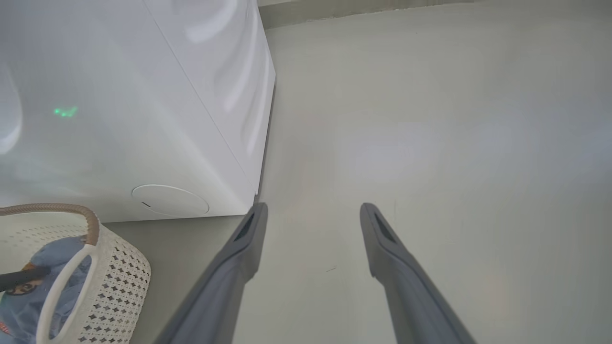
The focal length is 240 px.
range to the basket at pixel (119, 286): 306 millimeters
range to the surface at (96, 233): 279 millimeters
range to the surface at (60, 152): 256 millimeters
range to the surface at (437, 224): 348 millimeters
range to the surface at (119, 155): 260 millimeters
range to the surface at (412, 33): 683 millimeters
